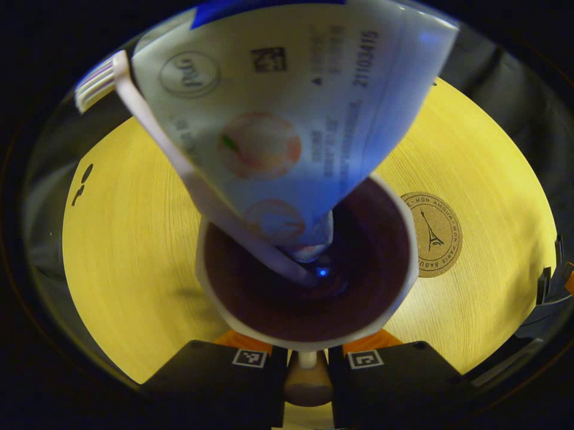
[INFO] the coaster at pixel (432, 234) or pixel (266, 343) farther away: The coaster at pixel (432, 234).
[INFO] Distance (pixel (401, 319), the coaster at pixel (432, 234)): 0.095 meters.
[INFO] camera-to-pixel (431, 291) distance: 0.126 meters.
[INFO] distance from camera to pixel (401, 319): 0.122 meters.
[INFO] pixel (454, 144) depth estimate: 0.178 meters.
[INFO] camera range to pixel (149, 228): 0.172 meters.
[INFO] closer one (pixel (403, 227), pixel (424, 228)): Pixel (403, 227).
